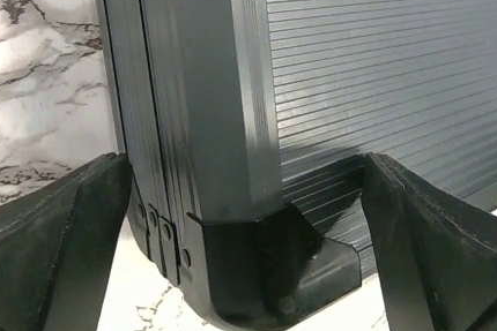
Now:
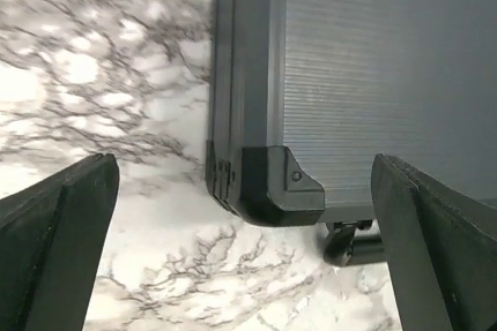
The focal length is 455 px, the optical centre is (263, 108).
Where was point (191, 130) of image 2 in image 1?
[86, 141]
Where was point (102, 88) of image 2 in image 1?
out of view
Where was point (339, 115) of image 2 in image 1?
[372, 114]
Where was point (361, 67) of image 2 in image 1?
[403, 11]
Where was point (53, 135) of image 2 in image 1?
out of view
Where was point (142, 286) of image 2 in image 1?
out of view
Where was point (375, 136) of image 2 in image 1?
[426, 132]
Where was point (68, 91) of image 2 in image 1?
out of view
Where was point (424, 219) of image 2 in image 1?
on the gripper
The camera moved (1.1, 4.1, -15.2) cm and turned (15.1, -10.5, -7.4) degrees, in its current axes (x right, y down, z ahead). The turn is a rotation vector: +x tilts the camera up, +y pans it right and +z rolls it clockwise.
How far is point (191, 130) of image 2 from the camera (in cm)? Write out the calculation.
In image 1: (86, 141)
Lens distortion: small
With the camera's turn undone = (86, 141) rotated by (-15.1, 10.5, 7.4) degrees = (160, 243)
Disparity in y = 243 - 130 = 113 px
Pixels from centre = 243 - 108 = 135 px
Depth = (focal length * move down - pixels from centre * move ahead) / disparity = (455 * 4.1 - 135 * (-15.2)) / 113 = (1865.5 - (-2052)) / 113 = 3917.5 / 113 = 34.7 cm
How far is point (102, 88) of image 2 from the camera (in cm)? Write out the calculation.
In image 1: out of view, so can't triangulate
Depth ≈ 32.2 cm
